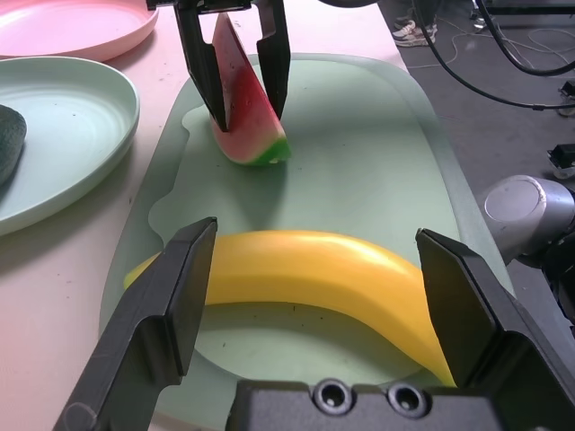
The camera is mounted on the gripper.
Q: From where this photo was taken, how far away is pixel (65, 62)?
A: 0.298 m from the camera.
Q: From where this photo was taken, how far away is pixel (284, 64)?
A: 0.244 m from the camera.
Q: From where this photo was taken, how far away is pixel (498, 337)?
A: 0.077 m from the camera.
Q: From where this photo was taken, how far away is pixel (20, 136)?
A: 0.235 m from the camera.
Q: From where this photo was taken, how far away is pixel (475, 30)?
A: 2.028 m from the camera.
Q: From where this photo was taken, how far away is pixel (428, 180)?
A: 0.243 m from the camera.
